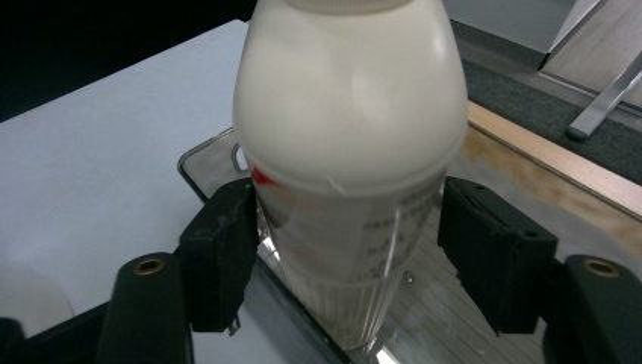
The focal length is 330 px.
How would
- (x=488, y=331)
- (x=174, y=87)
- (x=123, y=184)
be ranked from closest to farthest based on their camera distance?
1. (x=488, y=331)
2. (x=123, y=184)
3. (x=174, y=87)

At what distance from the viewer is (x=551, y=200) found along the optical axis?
0.796 ft

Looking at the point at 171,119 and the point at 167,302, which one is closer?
the point at 167,302

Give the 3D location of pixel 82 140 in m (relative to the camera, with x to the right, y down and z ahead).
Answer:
(-0.233, -0.040, 0.319)

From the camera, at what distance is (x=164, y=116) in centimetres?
33.6

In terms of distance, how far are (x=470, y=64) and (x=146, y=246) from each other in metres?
1.518

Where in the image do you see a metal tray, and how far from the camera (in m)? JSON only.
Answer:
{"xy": [441, 314], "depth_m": 0.208}

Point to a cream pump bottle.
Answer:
[349,152]

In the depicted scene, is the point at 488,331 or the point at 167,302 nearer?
the point at 167,302

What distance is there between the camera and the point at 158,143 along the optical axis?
31.3 centimetres

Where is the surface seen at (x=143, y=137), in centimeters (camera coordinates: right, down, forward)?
(-17.2, -4.3, 31.8)

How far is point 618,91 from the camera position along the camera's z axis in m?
1.217

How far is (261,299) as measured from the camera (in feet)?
0.719

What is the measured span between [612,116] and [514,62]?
41.7 cm

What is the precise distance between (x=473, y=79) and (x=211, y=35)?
1236 millimetres

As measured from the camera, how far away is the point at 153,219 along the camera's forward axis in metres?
0.261

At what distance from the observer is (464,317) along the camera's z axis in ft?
0.677

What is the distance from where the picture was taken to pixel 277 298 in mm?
219

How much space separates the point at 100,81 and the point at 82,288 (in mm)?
257
